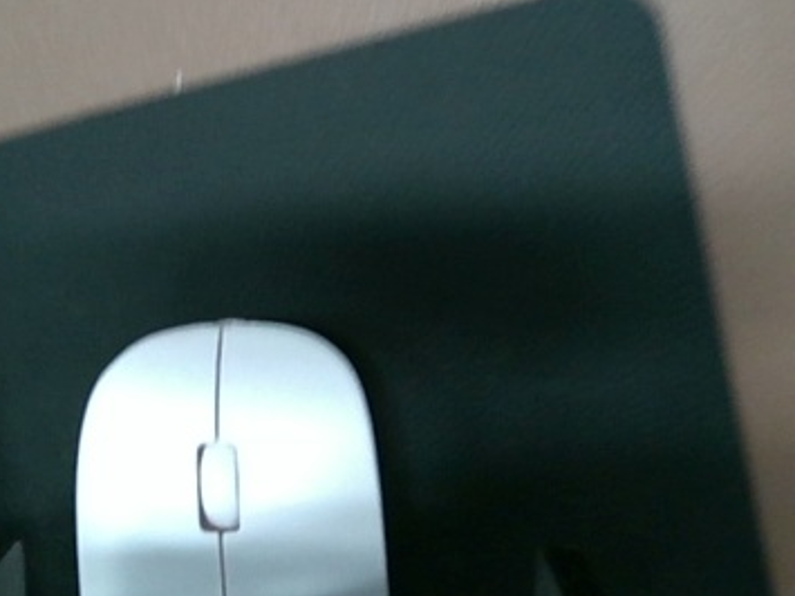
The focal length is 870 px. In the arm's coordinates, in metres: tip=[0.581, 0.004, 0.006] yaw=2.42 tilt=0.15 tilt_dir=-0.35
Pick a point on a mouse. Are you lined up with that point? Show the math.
Mouse: pixel (229, 552)
Spot straight below the gripper: (281, 566)
Error right in the image ≈ -0.007 m
Error up in the image ≈ 0.008 m
Image right, in the arm's axes = (cos(yaw), sin(yaw)) = (cos(2.42), sin(2.42)) = (-0.751, 0.661)
Image up, in the arm's axes = (-sin(yaw), cos(yaw)) = (-0.661, -0.751)
Move = error right × image right + error up × image up = -0.007 × (-0.751, 0.661) + 0.008 × (-0.661, -0.751) = (0.000, -0.011) m
New position = tip + move = (0.581, 0.004) + (0.000, -0.011) = (0.581, -0.007) m
Distance to move = √(0.000² + (-0.011)²) = 0.011 m
Lined up (within 0.02 m)? 0.011 < 0.02, so yes
